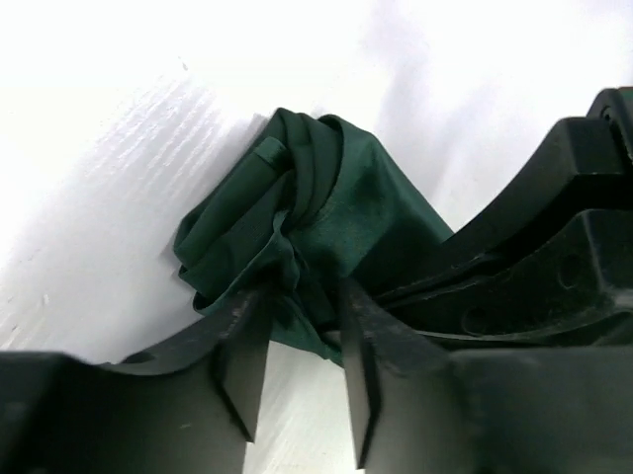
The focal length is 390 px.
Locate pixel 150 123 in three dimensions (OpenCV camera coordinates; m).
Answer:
(-0.055, -0.038, 0.124)

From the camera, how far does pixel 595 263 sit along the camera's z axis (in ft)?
0.24

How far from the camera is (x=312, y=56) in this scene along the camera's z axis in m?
0.16

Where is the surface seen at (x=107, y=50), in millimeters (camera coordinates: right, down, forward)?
(-64, -58, 115)

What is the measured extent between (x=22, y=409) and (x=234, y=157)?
0.371ft

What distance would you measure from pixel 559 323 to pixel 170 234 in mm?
116

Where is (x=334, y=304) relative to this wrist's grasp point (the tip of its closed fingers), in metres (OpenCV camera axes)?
(0.012, 0.010, 0.013)

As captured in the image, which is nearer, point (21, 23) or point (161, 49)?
point (21, 23)

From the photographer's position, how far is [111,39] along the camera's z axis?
0.12 metres

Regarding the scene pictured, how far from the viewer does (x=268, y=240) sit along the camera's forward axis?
5.50 inches

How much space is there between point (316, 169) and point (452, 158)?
0.348 feet

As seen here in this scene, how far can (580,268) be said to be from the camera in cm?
7.6

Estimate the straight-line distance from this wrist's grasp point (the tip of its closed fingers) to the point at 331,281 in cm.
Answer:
1.7

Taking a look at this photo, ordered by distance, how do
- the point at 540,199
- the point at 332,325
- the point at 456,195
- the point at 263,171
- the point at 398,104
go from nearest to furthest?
the point at 540,199 → the point at 263,171 → the point at 332,325 → the point at 398,104 → the point at 456,195

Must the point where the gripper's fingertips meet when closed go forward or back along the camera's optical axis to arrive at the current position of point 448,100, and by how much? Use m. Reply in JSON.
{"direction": "forward", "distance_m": 0.059}

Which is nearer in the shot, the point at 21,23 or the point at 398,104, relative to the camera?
the point at 21,23

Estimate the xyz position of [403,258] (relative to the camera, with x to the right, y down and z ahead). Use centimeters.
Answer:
(3.7, 0.7, 17.0)

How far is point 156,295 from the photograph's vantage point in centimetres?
13.3

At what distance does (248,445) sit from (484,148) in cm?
20.6

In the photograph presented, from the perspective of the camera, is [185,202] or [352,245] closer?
[185,202]

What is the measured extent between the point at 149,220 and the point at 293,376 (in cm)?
9.2

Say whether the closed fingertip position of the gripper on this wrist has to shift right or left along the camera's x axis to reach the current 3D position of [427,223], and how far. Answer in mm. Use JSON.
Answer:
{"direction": "right", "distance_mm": 53}

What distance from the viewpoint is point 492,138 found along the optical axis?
9.35 inches

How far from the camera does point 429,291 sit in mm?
129

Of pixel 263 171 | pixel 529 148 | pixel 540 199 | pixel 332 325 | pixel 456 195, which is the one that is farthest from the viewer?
pixel 529 148

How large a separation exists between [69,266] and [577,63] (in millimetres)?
356

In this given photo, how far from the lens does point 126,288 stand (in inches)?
5.00
